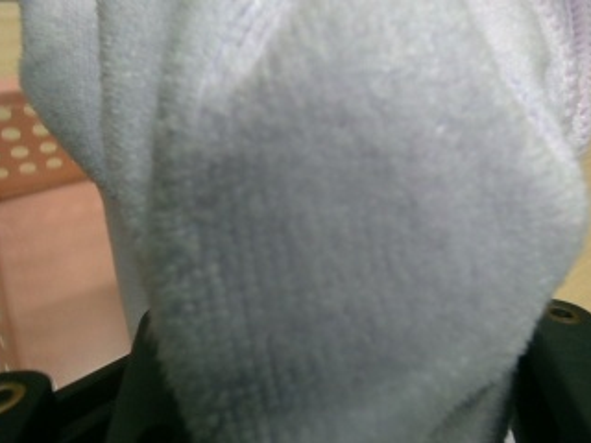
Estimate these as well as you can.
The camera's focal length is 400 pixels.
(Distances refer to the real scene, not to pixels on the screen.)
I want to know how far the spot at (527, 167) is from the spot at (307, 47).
approximately 3.4 cm
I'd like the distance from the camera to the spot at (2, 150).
approximately 23.6 cm
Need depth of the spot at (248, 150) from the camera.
approximately 4.8 cm
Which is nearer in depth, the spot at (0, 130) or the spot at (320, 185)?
the spot at (320, 185)
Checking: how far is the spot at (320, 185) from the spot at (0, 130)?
approximately 24.9 cm
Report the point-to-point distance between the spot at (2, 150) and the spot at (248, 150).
approximately 25.2 cm
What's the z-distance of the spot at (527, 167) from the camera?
approximately 5.4 cm
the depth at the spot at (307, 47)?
approximately 4.7 cm
